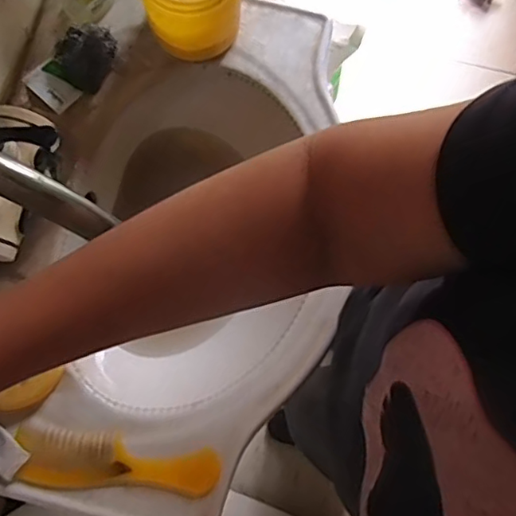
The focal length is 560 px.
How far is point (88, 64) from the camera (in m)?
0.630
